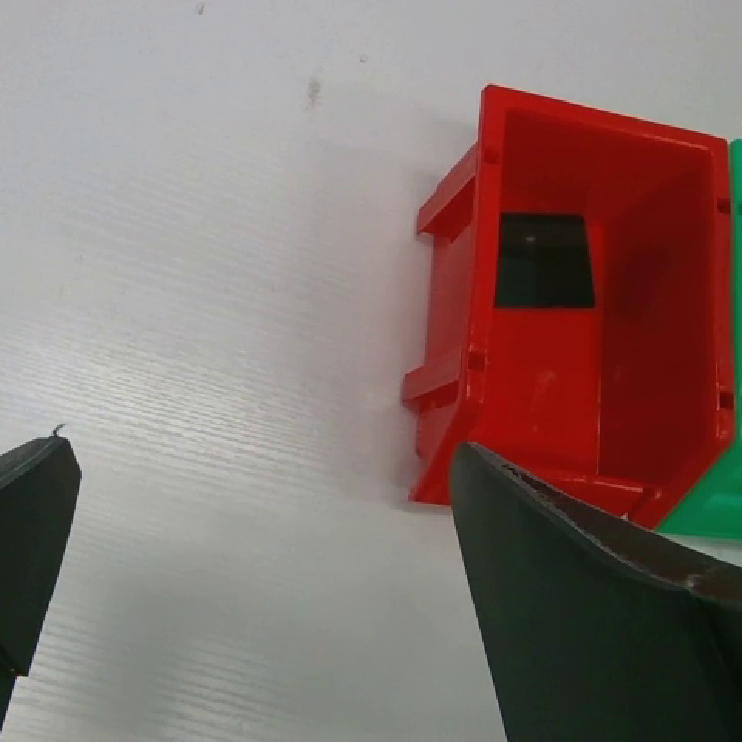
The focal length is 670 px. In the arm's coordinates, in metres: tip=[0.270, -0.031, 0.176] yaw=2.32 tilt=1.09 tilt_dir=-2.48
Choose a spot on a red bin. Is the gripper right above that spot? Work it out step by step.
Red bin: pixel (574, 371)
Going straight down, the gripper lands at: (217, 484)
Error right in the image ≈ 0.183 m
Error up in the image ≈ 0.060 m
Image right, in the arm's axes = (cos(yaw), sin(yaw)) = (cos(2.32), sin(2.32)) = (-0.681, 0.732)
Image up, in the arm's axes = (-sin(yaw), cos(yaw)) = (-0.732, -0.681)
Move = error right · image right + error up · image up = 0.183 · (-0.681, 0.732) + 0.060 · (-0.732, -0.681) = (-0.169, 0.093) m
Goal = tip + move = (0.270, -0.031) + (-0.169, 0.093) = (0.101, 0.062) m
Length of the move = √((-0.169)² + 0.093²) = 0.193 m
Lined up (within 0.02 m)? 0.193 ≥ 0.02, so no
